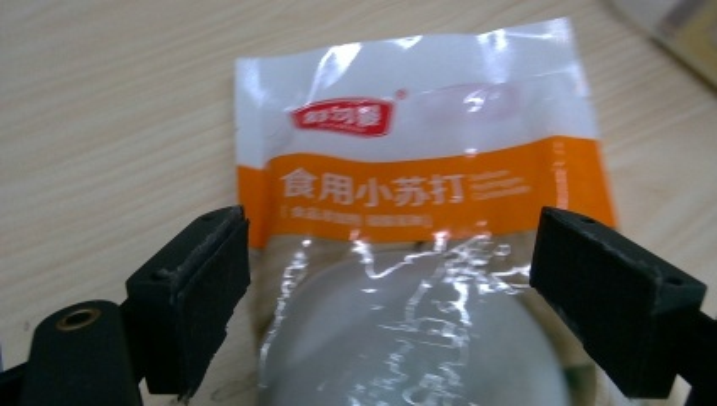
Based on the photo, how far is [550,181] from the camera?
13.9 centimetres

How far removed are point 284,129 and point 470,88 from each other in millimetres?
86

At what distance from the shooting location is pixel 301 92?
17.2 cm

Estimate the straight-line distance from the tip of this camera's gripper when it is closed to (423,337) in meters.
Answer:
0.036

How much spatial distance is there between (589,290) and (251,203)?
0.380 ft

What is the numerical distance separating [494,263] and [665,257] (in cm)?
8.1

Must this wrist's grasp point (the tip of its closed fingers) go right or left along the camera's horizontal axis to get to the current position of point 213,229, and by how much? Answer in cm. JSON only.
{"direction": "left", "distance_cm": 4.1}

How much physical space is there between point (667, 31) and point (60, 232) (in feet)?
1.002

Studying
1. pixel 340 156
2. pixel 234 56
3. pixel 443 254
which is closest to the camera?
pixel 443 254

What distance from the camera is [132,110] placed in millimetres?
184

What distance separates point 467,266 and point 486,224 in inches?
0.74

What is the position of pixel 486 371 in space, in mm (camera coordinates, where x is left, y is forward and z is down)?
(-39, 111, 51)

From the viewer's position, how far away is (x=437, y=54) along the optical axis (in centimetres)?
17.6

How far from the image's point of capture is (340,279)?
0.123m

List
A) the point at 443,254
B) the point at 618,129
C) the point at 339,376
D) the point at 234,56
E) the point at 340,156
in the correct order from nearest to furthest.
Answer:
the point at 339,376, the point at 443,254, the point at 340,156, the point at 618,129, the point at 234,56

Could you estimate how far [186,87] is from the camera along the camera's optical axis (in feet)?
0.623

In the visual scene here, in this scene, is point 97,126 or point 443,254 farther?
point 97,126

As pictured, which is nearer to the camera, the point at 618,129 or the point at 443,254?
the point at 443,254

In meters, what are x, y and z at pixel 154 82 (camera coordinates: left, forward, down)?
(0.107, 0.192, -0.064)

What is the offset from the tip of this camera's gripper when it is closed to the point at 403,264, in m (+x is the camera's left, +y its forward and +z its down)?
(-0.006, 0.015, 0.014)

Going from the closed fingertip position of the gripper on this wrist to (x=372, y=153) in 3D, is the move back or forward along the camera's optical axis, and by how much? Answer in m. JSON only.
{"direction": "forward", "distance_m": 0.042}

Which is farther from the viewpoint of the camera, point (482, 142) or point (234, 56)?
point (234, 56)

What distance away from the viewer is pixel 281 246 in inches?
5.10

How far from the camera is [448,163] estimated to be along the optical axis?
15.2 cm

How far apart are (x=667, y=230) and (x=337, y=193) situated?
0.463 ft

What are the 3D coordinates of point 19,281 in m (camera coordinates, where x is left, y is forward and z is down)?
(0.138, 0.149, 0.032)

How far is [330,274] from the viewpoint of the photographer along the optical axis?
4.88 inches
